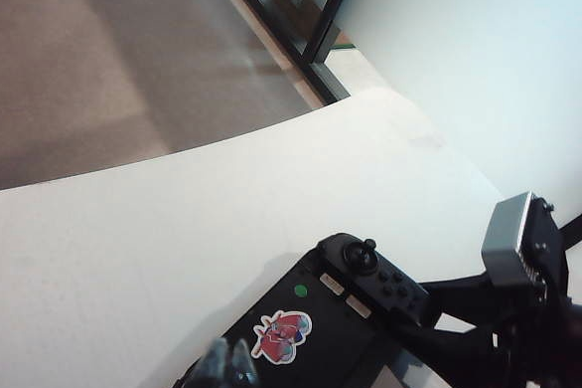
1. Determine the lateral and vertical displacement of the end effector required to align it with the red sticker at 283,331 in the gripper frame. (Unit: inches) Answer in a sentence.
In the gripper frame, pointing the fingers straight at the red sticker at 283,331 calls for a shift of 0.6 inches to the right and 6.6 inches down.
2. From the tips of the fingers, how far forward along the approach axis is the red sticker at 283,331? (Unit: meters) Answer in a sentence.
The approach-axis offset between the TCP and the red sticker at 283,331 is 0.162 meters.
